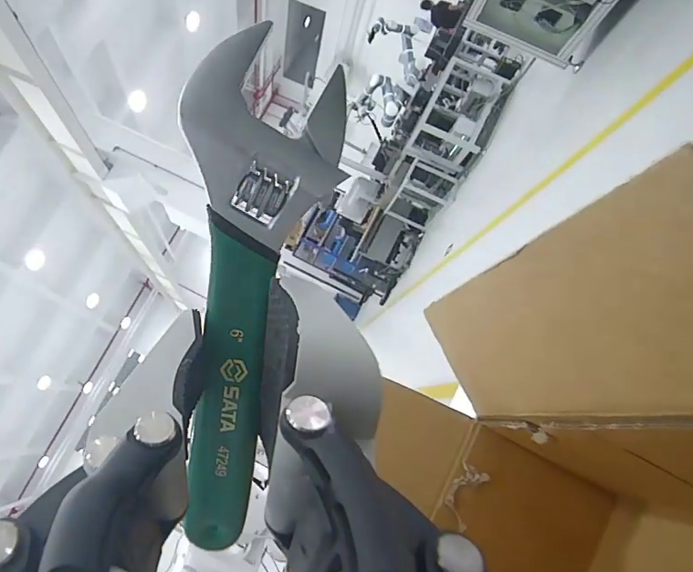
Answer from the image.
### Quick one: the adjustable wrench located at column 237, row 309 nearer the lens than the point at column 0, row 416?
Yes

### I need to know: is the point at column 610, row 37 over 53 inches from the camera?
Yes

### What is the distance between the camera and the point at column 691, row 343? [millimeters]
229 millimeters

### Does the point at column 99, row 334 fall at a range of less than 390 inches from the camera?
Yes

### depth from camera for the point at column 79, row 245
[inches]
208.9 inches

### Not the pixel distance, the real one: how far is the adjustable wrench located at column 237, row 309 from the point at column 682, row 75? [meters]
2.437 meters

